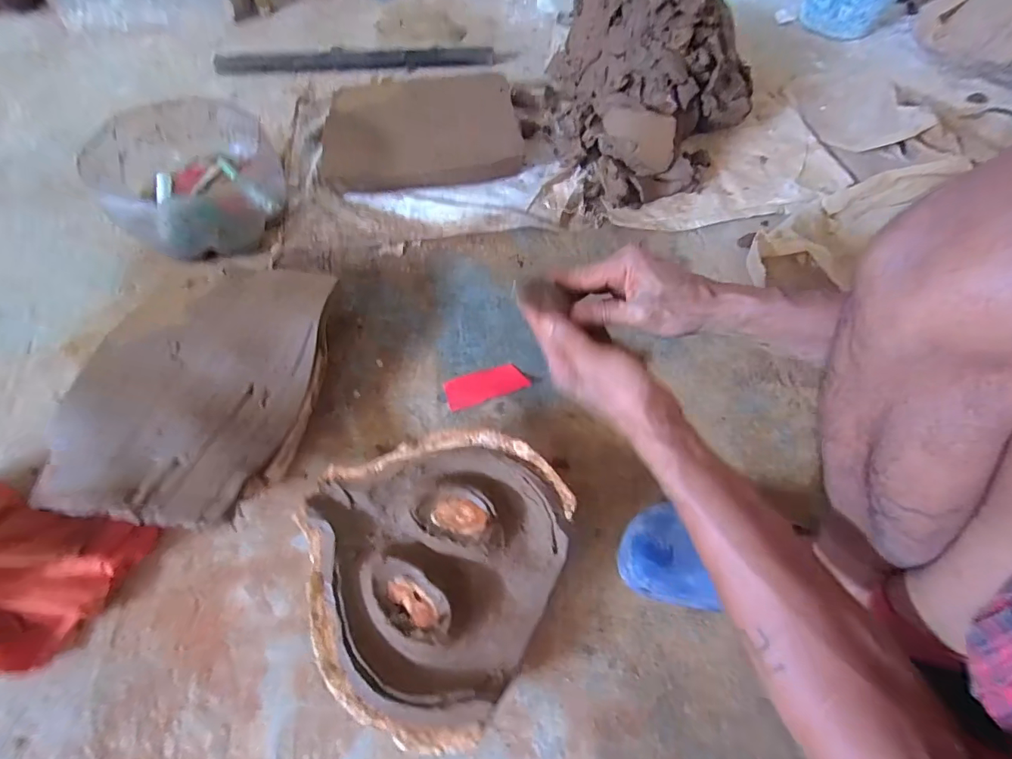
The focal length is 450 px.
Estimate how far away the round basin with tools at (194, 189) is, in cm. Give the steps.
Edge pixels: (80, 179), (285, 179)
Actual size ≈ 31.1 cm
Size in pixels = 285 − 80 = 205 px
Depth = focal length × actual size / size in pixels = 450 × 31.1 / 205 = 68.3 cm
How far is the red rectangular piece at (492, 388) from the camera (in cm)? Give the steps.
Edge pixels: (446, 401), (527, 376)
Actual size ≈ 11.5 cm
Size in pixels = √((527 − 446)² + (401 − 376)²) = 85 px
Depth = focal length × actual size / size in pixels = 450 × 11.5 / 85 = 60.9 cm
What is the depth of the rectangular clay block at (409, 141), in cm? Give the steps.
Edge pixels: (319, 161), (525, 143)
Actual size ≈ 37.4 cm
Size in pixels = √((525 − 319)² + (161 − 143)²) = 207 px
Depth = focal length × actual size / size in pixels = 450 × 37.4 / 207 = 81.3 cm
